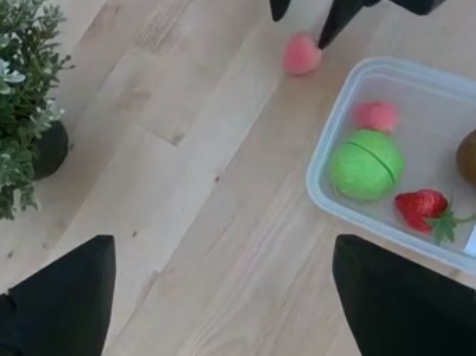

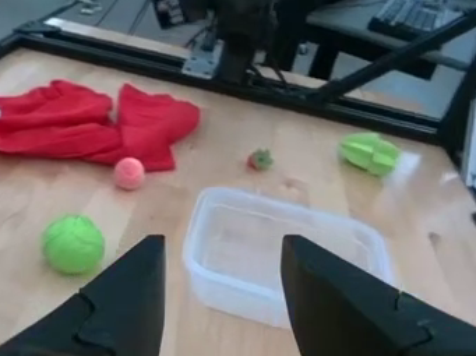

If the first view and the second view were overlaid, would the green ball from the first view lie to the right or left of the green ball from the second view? right
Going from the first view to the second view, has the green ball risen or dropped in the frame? dropped
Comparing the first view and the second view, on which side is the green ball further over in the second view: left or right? left
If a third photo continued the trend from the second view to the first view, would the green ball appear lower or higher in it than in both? higher
